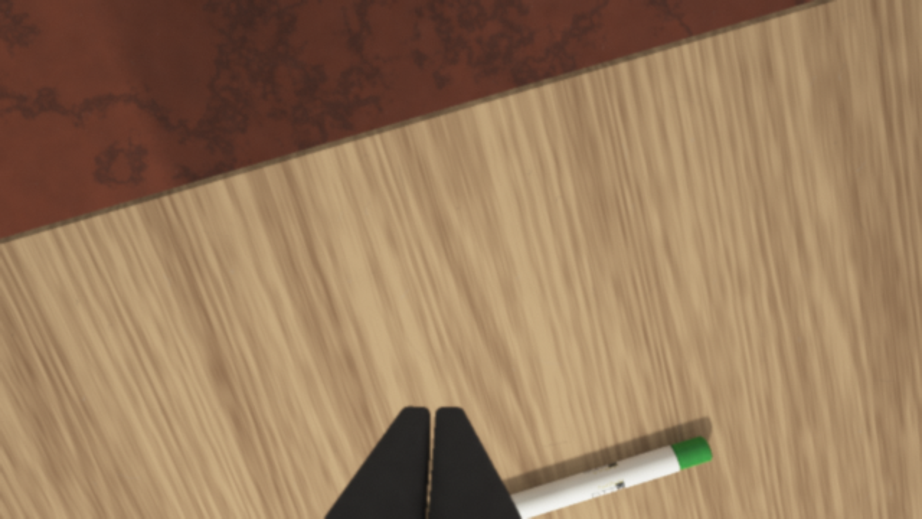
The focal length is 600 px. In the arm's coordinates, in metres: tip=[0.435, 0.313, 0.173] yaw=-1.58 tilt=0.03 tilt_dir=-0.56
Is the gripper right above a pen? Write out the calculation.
Pen: pixel (612, 476)
Spot straight below the gripper: (437, 307)
Gap right in the picture ≈ 0.072 m
Gap up in the picture ≈ -0.067 m
Picture right, in the arm's axes = (cos(yaw), sin(yaw)) = (cos(-1.58), sin(-1.58)) = (-0.009, -1.000)
Picture up, in the arm's axes = (-sin(yaw), cos(yaw)) = (1.000, -0.009)
Move = gap right × picture right + gap up × picture up = 0.072 × (-0.009, -1.000) + (-0.067) × (1.000, -0.009) = (-0.068, -0.071) m
New position = tip + move = (0.435, 0.313) + (-0.068, -0.071) = (0.367, 0.242) m
Length of the move = √((-0.068)² + (-0.071)²) = 0.098 m
Lined up (within 0.02 m)? 0.098 ≥ 0.02, so no
